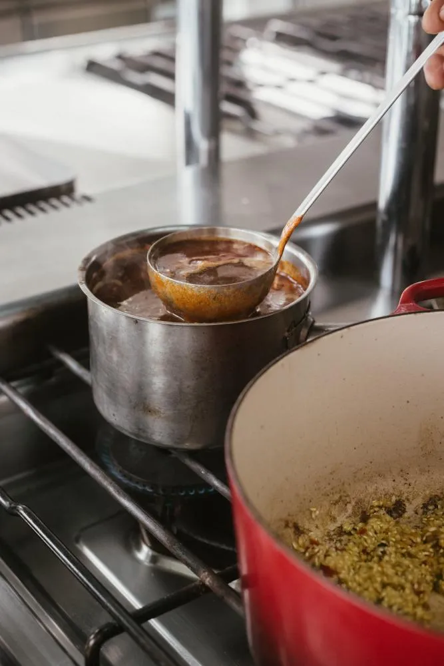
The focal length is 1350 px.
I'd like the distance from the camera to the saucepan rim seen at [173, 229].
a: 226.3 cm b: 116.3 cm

b

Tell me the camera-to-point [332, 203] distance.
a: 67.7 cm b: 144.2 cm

b

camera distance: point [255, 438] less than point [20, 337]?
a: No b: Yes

b

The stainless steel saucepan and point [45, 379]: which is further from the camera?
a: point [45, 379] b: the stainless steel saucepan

a

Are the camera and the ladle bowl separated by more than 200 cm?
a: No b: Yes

a

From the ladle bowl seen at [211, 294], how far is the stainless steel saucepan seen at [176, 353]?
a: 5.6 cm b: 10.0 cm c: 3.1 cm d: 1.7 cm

a

